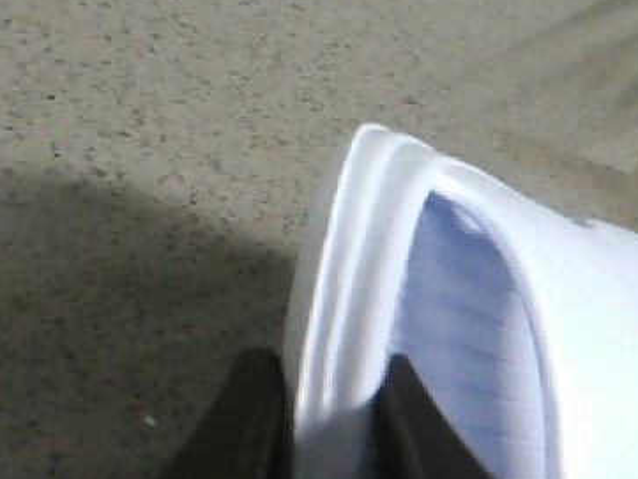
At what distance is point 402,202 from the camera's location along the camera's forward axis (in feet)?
0.397

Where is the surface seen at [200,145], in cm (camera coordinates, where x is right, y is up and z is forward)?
(-3.9, 3.1, 28.9)

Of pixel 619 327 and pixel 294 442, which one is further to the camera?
pixel 619 327

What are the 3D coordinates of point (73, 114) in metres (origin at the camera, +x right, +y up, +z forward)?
(-0.071, 0.036, 0.252)

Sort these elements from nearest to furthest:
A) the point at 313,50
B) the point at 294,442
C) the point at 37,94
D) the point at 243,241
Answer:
the point at 294,442
the point at 37,94
the point at 243,241
the point at 313,50

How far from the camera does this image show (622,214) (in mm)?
587

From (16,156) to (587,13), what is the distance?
561mm

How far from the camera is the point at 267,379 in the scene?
0.104 metres

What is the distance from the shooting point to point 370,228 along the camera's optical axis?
0.113m

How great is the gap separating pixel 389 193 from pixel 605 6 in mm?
672

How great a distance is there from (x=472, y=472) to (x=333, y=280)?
0.095ft

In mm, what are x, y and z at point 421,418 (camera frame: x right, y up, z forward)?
(11, -19, 96)

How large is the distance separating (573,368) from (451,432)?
1.69 inches

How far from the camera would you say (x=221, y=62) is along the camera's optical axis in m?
0.311

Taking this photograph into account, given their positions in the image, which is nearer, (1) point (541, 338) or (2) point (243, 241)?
(1) point (541, 338)

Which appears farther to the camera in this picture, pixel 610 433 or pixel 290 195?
pixel 290 195

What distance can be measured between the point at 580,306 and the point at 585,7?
60.5 cm

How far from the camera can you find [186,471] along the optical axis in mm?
84

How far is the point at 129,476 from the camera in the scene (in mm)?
229

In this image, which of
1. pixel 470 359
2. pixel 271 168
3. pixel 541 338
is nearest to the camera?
pixel 541 338

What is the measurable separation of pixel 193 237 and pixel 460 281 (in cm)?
13.7

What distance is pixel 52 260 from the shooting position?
0.231 metres

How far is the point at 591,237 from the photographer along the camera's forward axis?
0.483 ft
